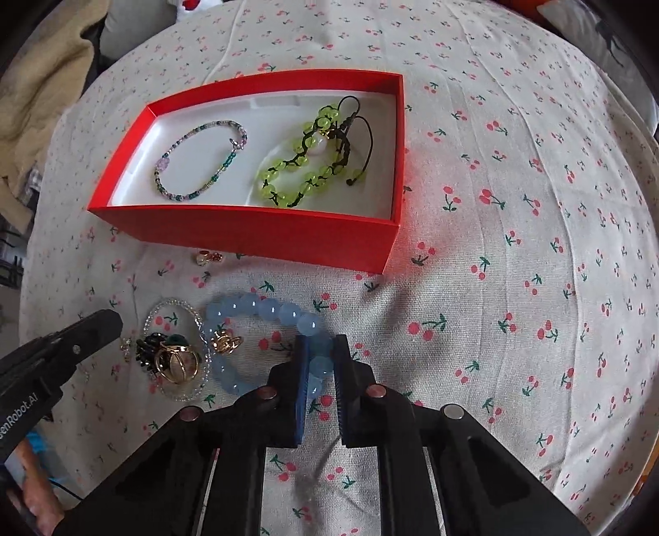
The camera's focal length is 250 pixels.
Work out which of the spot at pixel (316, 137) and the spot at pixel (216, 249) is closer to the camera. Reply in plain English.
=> The spot at pixel (316, 137) is closest.
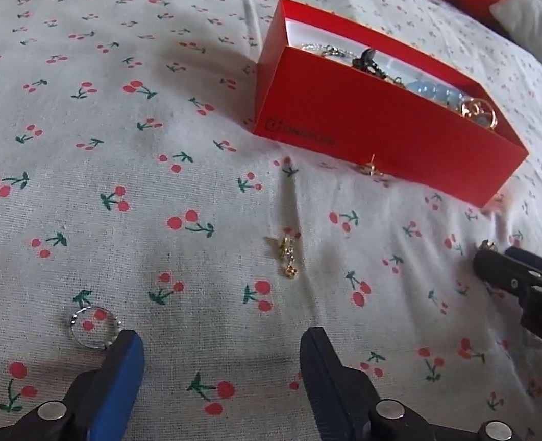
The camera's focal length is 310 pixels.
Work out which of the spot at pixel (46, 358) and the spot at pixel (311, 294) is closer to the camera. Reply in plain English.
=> The spot at pixel (46, 358) is closest.
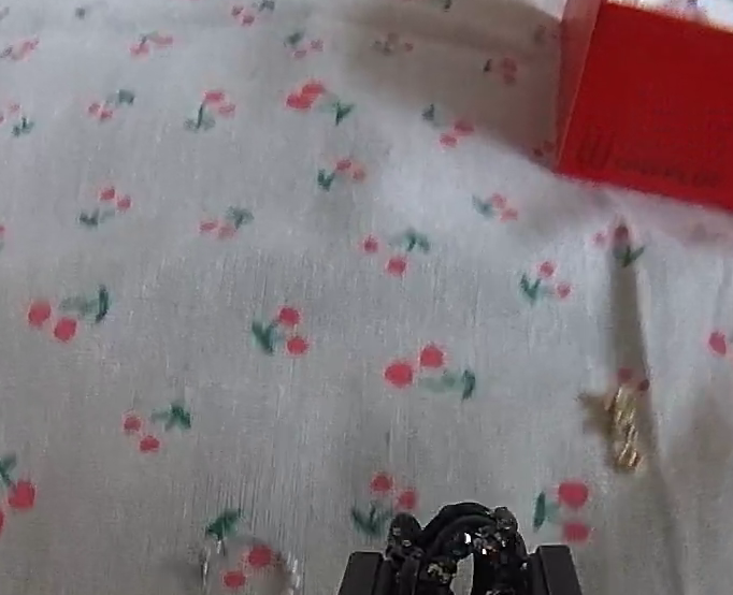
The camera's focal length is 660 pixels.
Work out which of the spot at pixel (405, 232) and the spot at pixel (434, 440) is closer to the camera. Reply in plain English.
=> The spot at pixel (434, 440) is closest.
